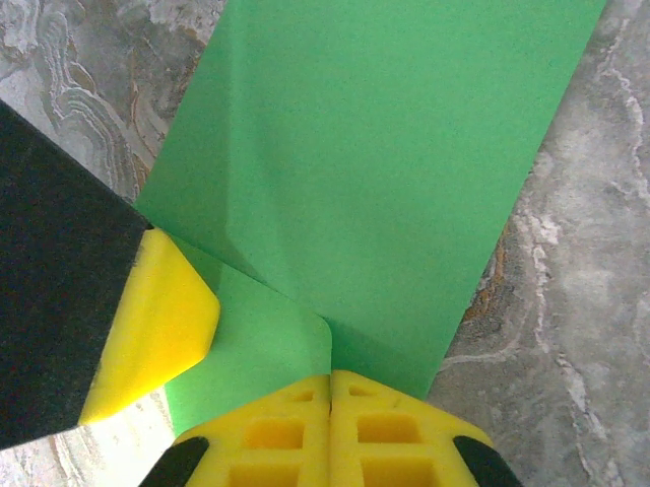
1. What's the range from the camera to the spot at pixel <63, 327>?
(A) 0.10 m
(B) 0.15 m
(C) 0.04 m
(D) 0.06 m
(D) 0.06 m
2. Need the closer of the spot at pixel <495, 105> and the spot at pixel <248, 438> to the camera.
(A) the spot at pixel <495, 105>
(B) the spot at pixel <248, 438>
(B) the spot at pixel <248, 438>
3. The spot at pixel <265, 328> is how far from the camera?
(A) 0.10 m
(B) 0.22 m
(A) 0.10 m
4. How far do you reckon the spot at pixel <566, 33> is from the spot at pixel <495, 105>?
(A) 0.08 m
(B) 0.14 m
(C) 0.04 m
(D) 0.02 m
(D) 0.02 m
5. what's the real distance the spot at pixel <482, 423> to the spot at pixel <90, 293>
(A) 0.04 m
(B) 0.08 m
(B) 0.08 m
